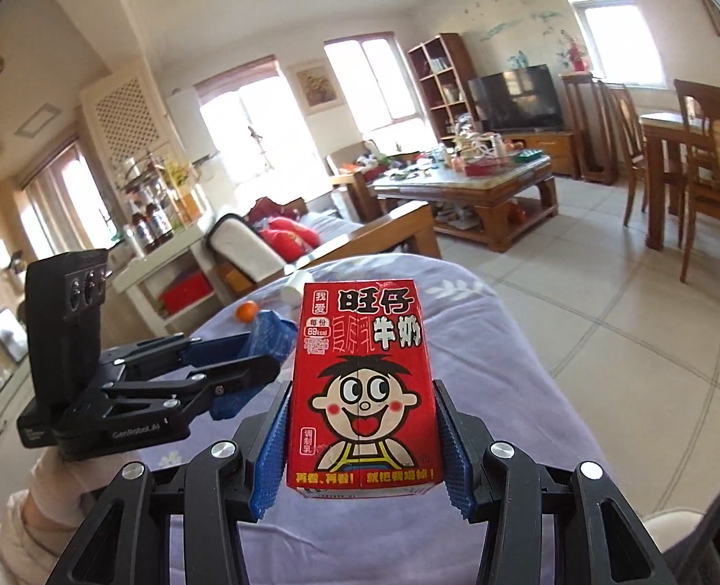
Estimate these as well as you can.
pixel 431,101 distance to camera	3.699 meters.
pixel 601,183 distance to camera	2.163 meters.
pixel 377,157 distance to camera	3.324 meters.
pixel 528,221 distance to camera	1.814 meters.
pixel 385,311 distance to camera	0.126 meters.
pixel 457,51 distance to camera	2.938 meters.
